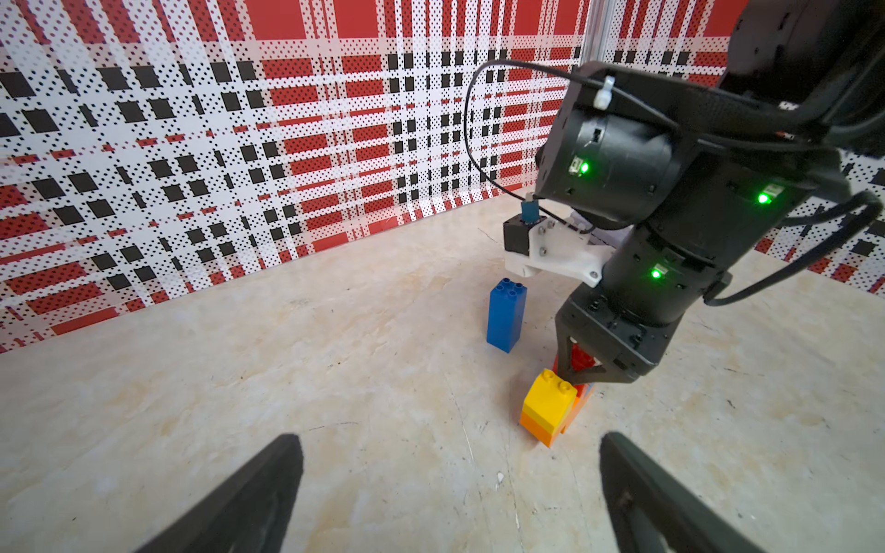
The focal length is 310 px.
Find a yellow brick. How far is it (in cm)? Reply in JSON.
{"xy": [551, 396], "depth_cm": 26.8}
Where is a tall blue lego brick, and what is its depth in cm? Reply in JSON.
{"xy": [508, 294], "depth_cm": 34.3}
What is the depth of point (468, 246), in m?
0.577
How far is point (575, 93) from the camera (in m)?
0.159
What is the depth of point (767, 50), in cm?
14.8
